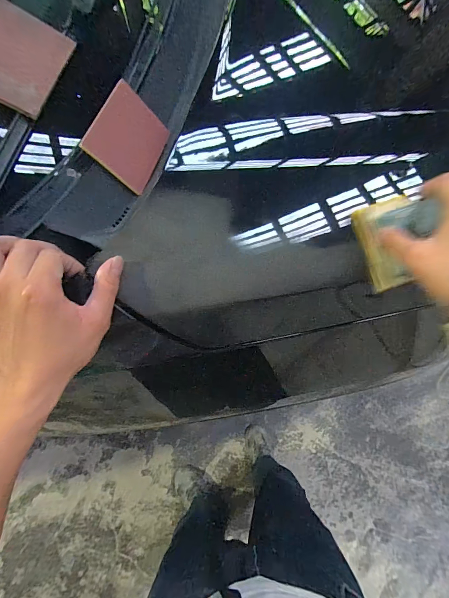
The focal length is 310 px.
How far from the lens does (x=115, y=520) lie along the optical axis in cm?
118.4

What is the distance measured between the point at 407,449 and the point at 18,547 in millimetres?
1605

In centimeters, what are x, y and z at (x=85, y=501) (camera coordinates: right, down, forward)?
(-53.3, 77.8, 118.4)

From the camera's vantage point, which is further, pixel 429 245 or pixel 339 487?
pixel 339 487

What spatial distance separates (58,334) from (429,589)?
1.781 metres

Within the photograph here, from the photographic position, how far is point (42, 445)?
117.0cm

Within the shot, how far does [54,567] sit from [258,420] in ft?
2.959

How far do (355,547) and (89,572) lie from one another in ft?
3.334

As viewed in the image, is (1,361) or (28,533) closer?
(1,361)

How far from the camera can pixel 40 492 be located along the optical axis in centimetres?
115.6

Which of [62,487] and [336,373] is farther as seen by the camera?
[62,487]

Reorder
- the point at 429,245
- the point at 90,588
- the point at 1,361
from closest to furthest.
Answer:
the point at 1,361
the point at 429,245
the point at 90,588

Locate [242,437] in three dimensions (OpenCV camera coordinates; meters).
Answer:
(0.077, 0.592, 1.322)

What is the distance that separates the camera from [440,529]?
1.302 metres

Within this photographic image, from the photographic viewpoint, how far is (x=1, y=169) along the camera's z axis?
0.261 m

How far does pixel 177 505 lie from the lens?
120.0 cm

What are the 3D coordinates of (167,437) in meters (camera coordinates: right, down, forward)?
(-0.239, 0.580, 1.295)

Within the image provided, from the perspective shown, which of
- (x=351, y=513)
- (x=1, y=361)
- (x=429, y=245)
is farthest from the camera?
(x=351, y=513)

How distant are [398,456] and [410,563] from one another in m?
0.387

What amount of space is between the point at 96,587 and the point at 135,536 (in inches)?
7.37

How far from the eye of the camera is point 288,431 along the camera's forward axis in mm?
1360

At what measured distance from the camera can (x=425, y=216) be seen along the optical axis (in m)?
0.301

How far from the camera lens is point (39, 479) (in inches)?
45.83
